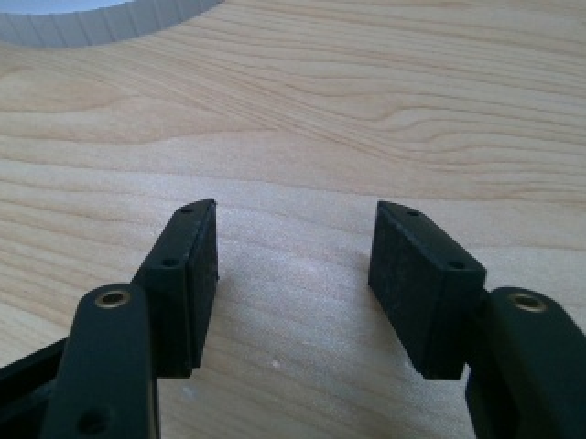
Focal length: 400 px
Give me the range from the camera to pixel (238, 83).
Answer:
Looks like 15.1 cm.
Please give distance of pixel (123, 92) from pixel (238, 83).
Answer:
Best guess: 4.5 cm.
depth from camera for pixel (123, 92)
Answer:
14.8 cm or so.
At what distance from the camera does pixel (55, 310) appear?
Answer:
I'd say 10.5 cm.
